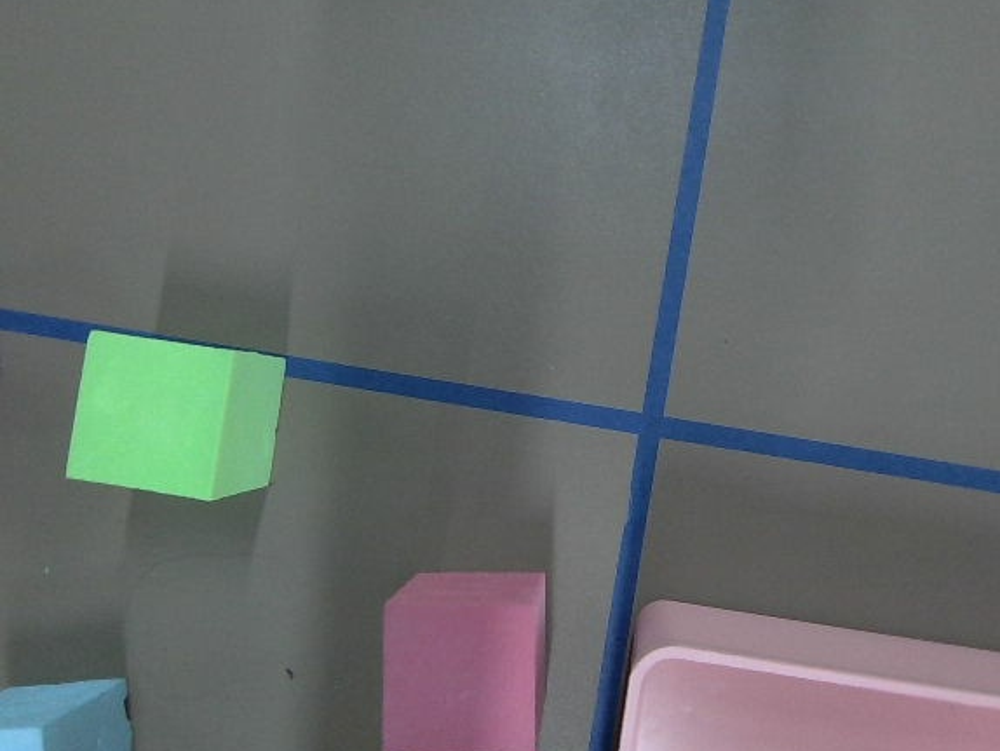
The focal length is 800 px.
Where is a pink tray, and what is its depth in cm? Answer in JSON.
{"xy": [741, 699], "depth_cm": 37.0}
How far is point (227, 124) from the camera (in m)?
0.388
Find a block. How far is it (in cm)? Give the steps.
Position in the image: (462, 631)
Edges: (385, 666), (544, 666)
Size in pixels = 544 − 385 = 159 px
True size ≈ 6.2 cm
Distance from the camera = focal length × true size / size in pixels = 800 × 6.2 / 159 = 31.2 cm
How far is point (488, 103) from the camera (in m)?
0.384
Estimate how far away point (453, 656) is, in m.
0.315
